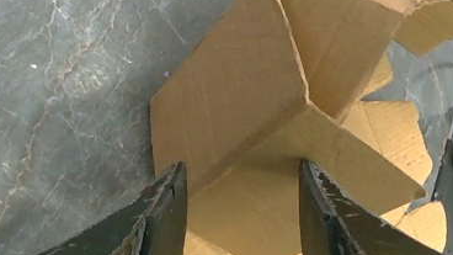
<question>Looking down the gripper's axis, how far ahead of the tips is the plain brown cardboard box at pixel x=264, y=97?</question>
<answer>That'd be 1.6 cm.</answer>
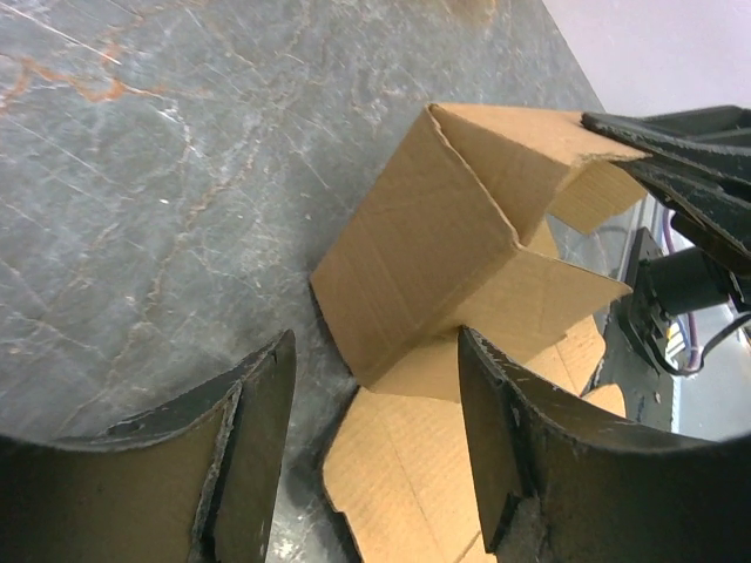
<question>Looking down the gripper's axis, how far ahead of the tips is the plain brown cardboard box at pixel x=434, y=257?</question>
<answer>That'd be 1.6 cm.</answer>
